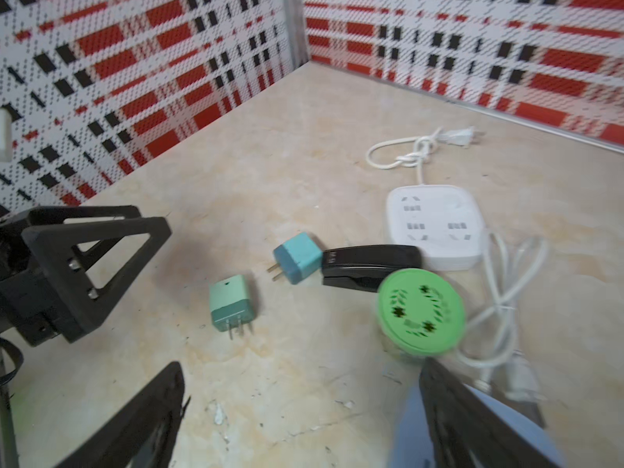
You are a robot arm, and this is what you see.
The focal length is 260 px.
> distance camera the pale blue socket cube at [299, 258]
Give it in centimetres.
Looks like 29.2 centimetres.
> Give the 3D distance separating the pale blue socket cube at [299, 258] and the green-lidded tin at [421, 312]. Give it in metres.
I'd say 0.129 metres.
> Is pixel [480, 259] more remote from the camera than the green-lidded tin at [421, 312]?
yes
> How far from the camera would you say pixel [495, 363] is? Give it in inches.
Roughly 8.6 inches.
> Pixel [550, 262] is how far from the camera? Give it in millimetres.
Somewhere near 291 millimetres.
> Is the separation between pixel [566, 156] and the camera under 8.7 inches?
no
